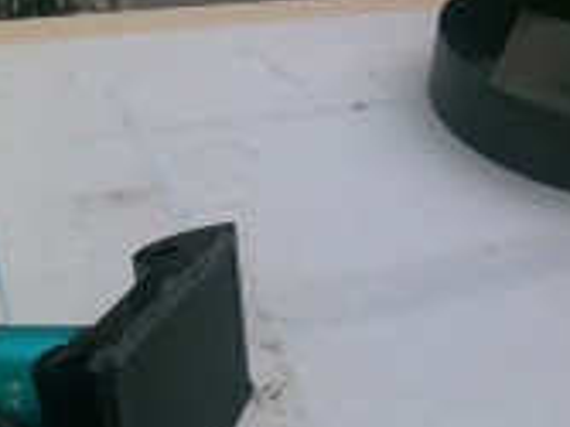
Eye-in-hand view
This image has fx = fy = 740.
How far back from the lens is the surface at (15, 152)? Tell me briefly. -> It's about 28.6 centimeters away.
Work out whether the surface at (274, 415) or the surface at (442, 87) is the more distant one. Tell me briefly. -> That would be the surface at (442, 87).
How much farther off is the surface at (278, 80) than the surface at (489, 148)? Tell me briefly. -> My estimate is 5.3 centimeters.
which one is more distant the surface at (114, 1) or the surface at (353, 80)
Tell me briefly. -> The surface at (114, 1), it's more distant.
